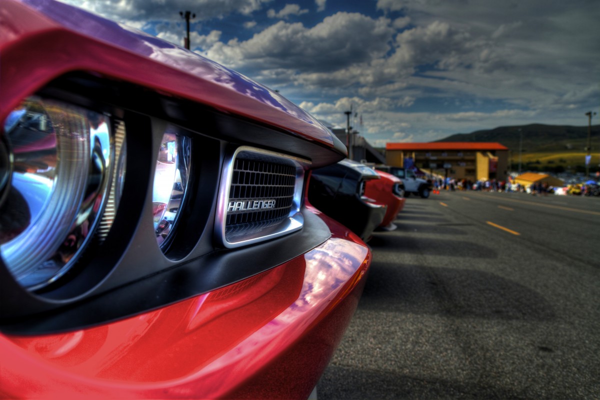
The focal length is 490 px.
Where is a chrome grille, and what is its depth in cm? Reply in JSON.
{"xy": [260, 197], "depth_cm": 79.0}
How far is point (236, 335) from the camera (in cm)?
48.9
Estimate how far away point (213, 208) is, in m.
0.643
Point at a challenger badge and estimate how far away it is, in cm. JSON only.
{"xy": [249, 205], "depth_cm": 76.2}
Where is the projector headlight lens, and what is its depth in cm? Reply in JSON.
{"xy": [170, 181], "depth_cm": 60.9}
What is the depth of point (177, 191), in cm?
62.4
